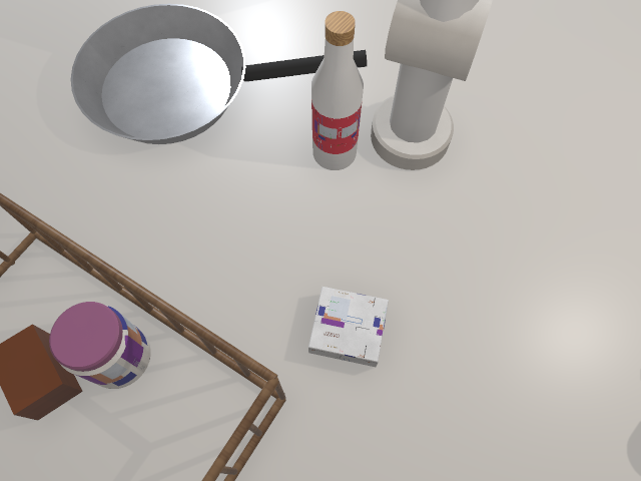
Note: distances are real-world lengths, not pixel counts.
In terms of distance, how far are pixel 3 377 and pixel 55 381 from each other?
0.056 m

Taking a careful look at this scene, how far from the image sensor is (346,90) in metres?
0.600

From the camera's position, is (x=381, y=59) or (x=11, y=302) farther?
(x=381, y=59)

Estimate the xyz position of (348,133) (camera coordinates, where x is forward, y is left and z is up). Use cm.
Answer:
(66.7, -3.4, 13.1)

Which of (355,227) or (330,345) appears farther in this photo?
(355,227)

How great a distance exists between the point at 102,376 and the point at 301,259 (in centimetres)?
26.4

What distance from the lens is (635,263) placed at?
2.242ft

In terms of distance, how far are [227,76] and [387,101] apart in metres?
0.239

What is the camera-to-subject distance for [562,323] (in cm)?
65.2

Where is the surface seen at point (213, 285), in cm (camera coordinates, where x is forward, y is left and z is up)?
(67.2, 13.1, -5.5)

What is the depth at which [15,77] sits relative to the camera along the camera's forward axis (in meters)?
0.803

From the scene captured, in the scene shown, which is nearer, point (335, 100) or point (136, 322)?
point (335, 100)

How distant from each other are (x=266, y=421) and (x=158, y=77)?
0.513m

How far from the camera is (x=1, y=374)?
576 mm

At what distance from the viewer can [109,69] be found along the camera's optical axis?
804mm

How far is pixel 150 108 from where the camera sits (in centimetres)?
77.5

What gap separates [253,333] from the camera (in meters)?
0.647

